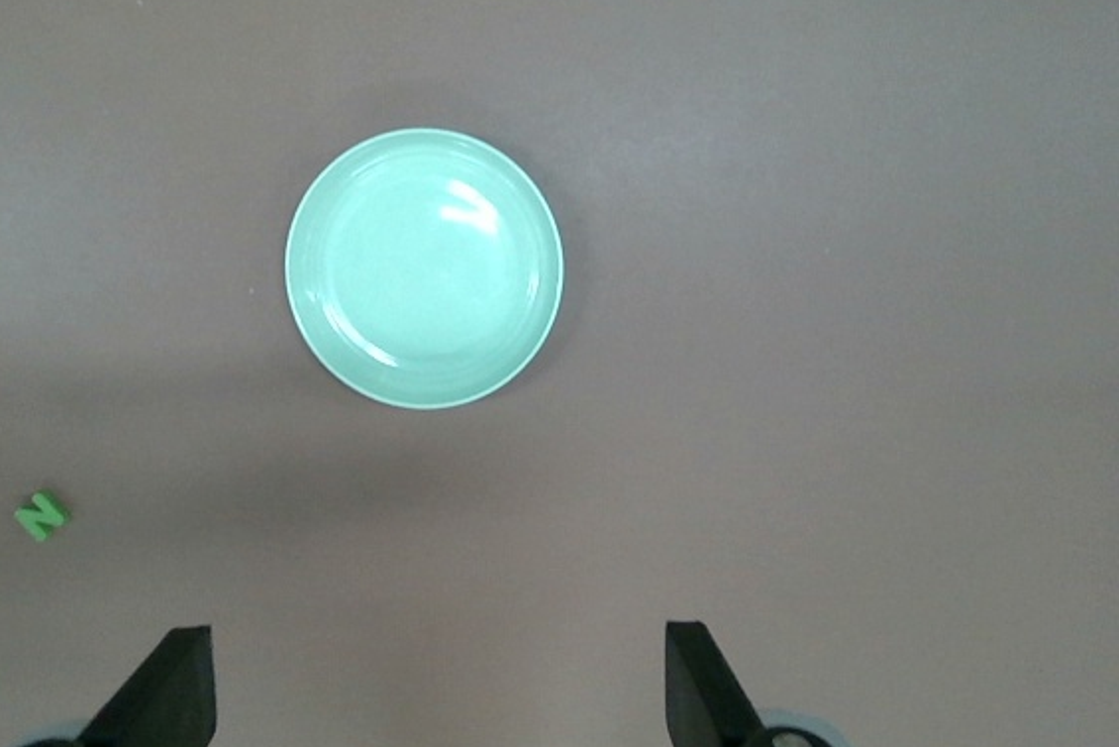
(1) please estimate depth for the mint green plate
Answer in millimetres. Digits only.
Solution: 564
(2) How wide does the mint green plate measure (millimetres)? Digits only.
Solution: 196
